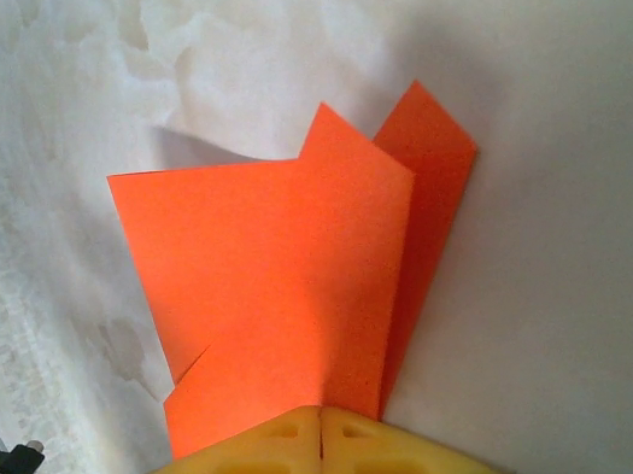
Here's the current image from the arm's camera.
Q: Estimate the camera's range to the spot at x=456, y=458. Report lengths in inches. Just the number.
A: 2.7
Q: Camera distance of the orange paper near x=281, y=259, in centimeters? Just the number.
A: 8.8
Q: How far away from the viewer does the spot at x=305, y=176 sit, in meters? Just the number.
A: 0.079
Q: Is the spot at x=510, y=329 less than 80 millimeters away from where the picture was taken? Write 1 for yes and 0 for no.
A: 1
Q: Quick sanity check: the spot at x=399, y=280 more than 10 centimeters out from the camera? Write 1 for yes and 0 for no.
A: 0
